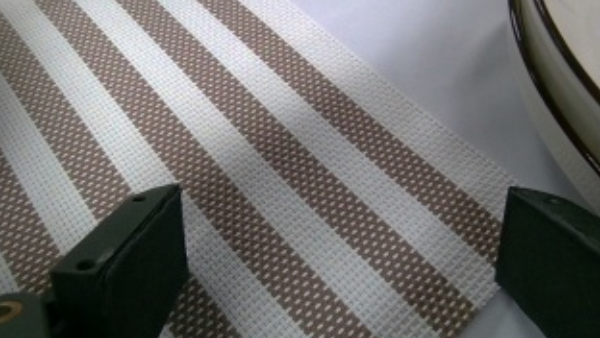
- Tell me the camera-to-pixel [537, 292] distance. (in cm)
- About 7.5 centimeters.
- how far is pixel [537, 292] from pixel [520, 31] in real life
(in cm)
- I'd say 6.0 centimeters.
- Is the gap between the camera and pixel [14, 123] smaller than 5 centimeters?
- no
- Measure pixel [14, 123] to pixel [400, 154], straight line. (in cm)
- My estimate is 11.4 centimeters.
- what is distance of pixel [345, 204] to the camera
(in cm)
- The depth is 11.0 centimeters.
